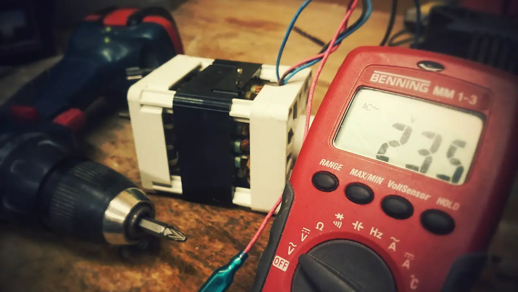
the white plastic housing seen at x=253, y=112, width -> 8.5 centimetres
How much jaw opening does the electrical component on bench seen at x=218, y=129 require? -> 8.8 centimetres
What's the as-the-crow-flies distance from the electrical component on bench seen at x=218, y=129 to the white plastic housing seen at x=253, y=112? -> 2.2 centimetres
